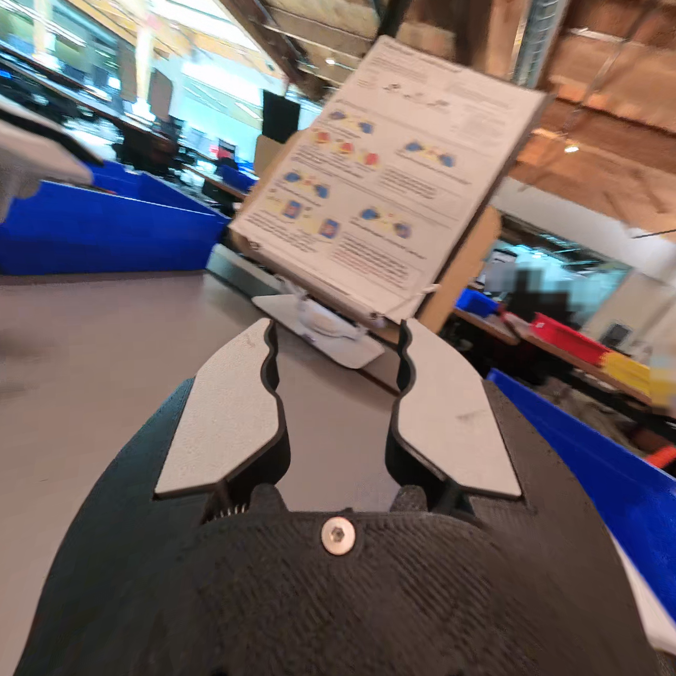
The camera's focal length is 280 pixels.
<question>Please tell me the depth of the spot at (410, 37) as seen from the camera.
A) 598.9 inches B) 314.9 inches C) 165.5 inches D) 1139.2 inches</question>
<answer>C</answer>
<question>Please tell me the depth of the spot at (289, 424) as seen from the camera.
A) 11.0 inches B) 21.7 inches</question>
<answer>A</answer>
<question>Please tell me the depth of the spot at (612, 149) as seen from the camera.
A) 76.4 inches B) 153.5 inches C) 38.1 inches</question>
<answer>B</answer>
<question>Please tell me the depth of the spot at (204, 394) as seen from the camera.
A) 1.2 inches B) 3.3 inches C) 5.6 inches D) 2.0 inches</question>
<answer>B</answer>
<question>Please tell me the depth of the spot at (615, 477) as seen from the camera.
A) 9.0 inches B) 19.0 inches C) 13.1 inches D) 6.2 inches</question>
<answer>C</answer>
